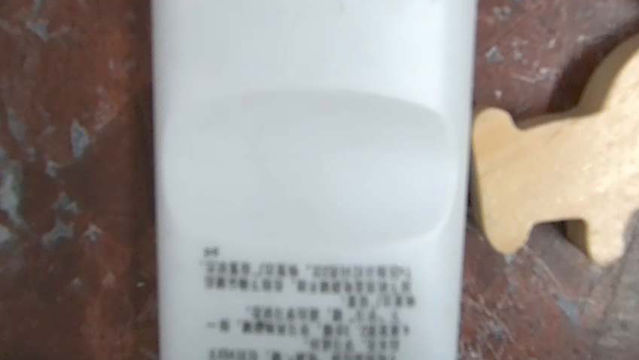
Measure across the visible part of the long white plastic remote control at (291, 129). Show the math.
Actual size ≈ 4.6 cm
Opposite edges: (156, 129), (469, 129)
Size in pixels = 469 − 156 = 313 px
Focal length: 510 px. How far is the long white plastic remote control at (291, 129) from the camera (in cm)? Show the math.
Distance from the camera = focal length × actual size / size in pixels = 510 × 4.6 / 313 = 7.5 cm
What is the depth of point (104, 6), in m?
0.093
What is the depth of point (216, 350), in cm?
7.7
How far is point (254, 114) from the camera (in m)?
0.073
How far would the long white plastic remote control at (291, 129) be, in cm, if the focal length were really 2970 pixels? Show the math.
Distance from the camera = focal length × actual size / size in pixels = 2970 × 4.6 / 313 = 43.6 cm
